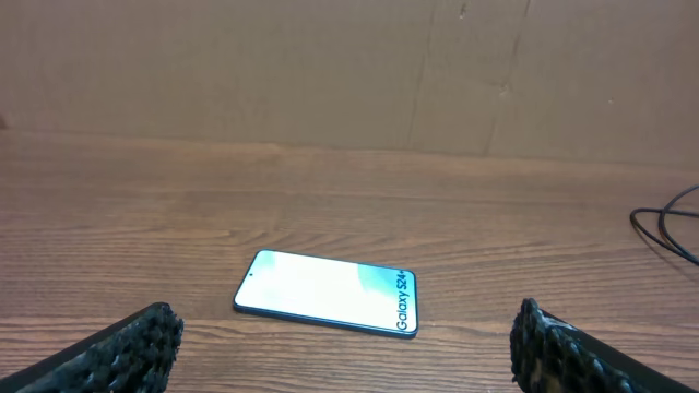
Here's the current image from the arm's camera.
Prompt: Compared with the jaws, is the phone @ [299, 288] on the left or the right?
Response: Left, no doubt.

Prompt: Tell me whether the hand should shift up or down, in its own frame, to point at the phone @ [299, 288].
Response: Move the gripper down.

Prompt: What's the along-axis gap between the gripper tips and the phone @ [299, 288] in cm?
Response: Roughly 17.9 centimetres ahead of the tips.

